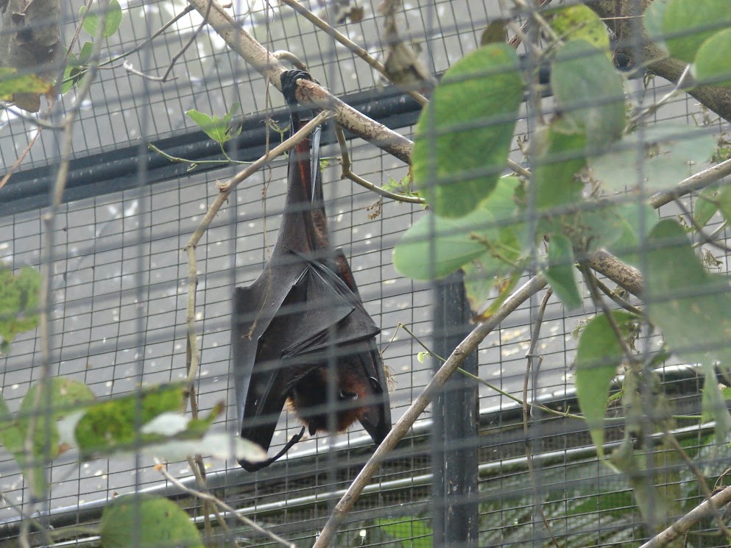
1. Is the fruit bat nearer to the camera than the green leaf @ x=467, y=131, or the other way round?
Going with the green leaf.
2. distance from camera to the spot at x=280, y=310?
That's 1.285 metres.
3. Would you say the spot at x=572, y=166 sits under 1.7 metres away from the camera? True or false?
True.
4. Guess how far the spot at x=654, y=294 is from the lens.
Around 0.783 metres.
